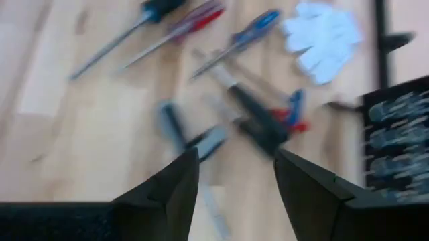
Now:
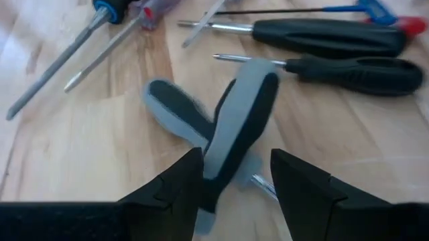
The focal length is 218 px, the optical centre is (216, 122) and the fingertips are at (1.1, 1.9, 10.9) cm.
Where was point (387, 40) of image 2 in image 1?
[278, 132]
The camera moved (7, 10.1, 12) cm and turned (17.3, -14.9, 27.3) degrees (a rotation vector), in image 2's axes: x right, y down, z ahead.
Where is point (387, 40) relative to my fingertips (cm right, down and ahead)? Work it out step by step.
Same point in image 1: (278, 132)
Lens distortion: small
Corrected for the turn = (278, 132) rotated by (-17.3, 14.9, -27.3) degrees = (362, 153)
Parallax in y = 153 - 40 = 113 px
Pixels from centre = 153 - 122 = 31 px
Depth = (focal length · move down - pixels from centre · move ahead) / parallax = (218 · 10.1 - 31 · 12) / 113 = (2201.8 - 372) / 113 = 1829.8 / 113 = 16.2 cm
Right of the camera ≈ 12.9 cm
Down from the camera ≈ -6.2 cm
Offset = (right, down, depth) - fingertips = (12.9, -6.2, 16.2) - (1.1, 1.9, 10.9) = (11.8, -8.1, 5.3) cm
Is that point where the fingertips would close? no
